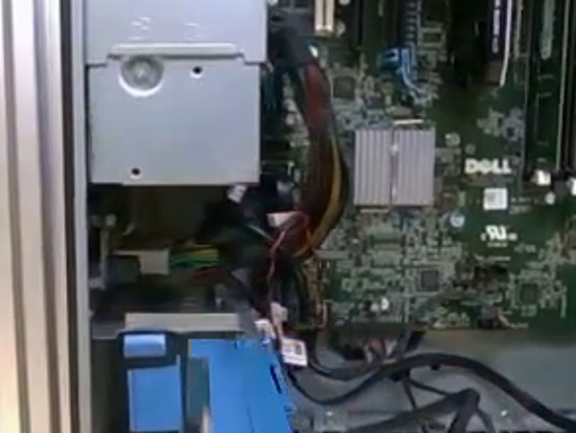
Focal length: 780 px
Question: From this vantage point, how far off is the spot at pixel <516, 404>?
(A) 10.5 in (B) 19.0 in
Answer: B

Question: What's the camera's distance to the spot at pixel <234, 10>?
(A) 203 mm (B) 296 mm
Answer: B

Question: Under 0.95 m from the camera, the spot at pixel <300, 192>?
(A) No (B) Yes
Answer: B

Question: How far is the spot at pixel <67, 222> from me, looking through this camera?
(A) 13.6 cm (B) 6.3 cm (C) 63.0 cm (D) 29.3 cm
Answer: D

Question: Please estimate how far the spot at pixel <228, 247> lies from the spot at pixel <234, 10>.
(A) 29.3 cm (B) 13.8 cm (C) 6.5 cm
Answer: B

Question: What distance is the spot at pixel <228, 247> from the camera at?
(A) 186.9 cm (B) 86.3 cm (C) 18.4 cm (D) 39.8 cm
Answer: D

